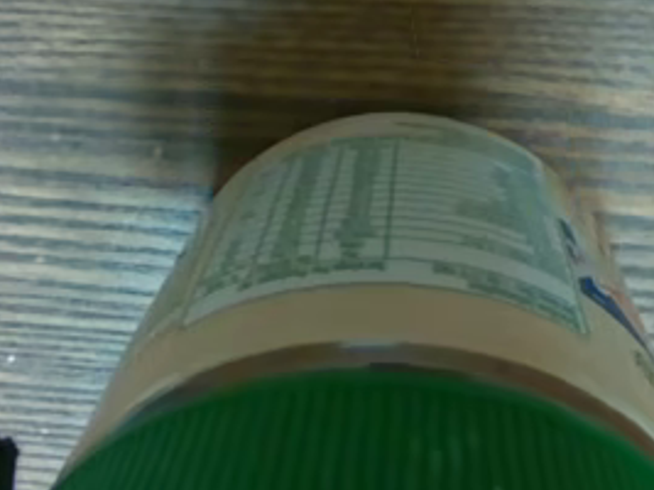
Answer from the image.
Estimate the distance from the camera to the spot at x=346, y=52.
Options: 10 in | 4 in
4 in

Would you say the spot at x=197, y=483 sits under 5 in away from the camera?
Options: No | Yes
Yes

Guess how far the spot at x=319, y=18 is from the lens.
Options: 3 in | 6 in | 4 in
4 in

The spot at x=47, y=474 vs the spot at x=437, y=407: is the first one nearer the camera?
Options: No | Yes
No

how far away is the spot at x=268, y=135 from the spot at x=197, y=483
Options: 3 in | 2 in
3 in

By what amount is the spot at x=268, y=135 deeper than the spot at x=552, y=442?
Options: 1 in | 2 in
2 in

